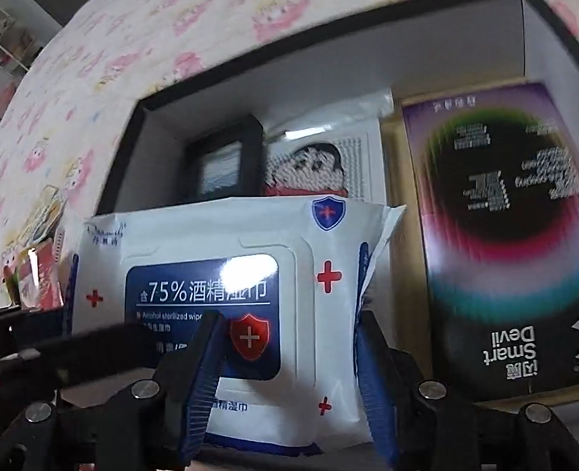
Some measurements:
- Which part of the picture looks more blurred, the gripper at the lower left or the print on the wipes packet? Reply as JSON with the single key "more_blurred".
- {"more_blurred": "gripper"}
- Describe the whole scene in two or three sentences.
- A dark gripper reaches in over a white packet of 75% alcohol wipes with navy blue print and red cross shields. Behind and beneath the packet is an open, dark-rimmed box holding a few items, including a flat black one with a colourful glow design and a QR code. The box sits on a pale surface with a pink floral pattern.
- The surface at (535, 335) is less than 7cm from camera, true? Return a boolean.
- false
- Can you see whether the surface at (495, 25) or the surface at (70, 116) is farther from the camera?
- the surface at (70, 116)
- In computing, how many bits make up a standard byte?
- Eight bits
- At what distance from the camera does the point @ (518, 245) appear?
- about 16.0cm
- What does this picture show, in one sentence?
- It shows a gripper at a white packet of alcohol wipes, with an open dark-rimmed box of assorted items on a floral surface.
